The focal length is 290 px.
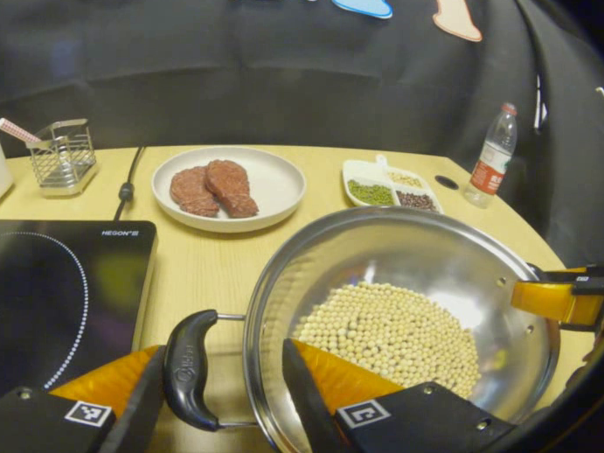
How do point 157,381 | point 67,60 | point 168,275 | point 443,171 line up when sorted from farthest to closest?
1. point 443,171
2. point 67,60
3. point 168,275
4. point 157,381

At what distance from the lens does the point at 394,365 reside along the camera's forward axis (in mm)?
198

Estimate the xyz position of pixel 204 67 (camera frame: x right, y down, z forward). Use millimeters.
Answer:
(-177, -369, 460)

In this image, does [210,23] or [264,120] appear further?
[264,120]

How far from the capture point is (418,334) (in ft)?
0.744

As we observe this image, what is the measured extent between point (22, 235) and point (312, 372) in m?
0.291

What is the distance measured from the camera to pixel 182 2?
33.8cm

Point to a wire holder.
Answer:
(64, 155)

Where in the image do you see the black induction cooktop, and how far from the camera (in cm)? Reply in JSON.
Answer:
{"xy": [18, 301], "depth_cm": 12.3}

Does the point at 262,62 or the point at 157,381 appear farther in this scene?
the point at 262,62

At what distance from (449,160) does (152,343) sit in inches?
31.97

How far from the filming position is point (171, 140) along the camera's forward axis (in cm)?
54.6

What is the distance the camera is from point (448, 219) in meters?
0.265

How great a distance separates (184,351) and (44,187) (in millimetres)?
412

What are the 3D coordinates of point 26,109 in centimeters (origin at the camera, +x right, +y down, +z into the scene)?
(-59.2, -30.0, 33.8)

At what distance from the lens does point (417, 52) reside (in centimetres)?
52.6

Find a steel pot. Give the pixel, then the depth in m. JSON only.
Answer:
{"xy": [412, 248], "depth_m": 0.276}

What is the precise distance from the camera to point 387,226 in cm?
26.3

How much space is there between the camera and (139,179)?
40.1cm

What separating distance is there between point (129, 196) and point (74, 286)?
20.9cm
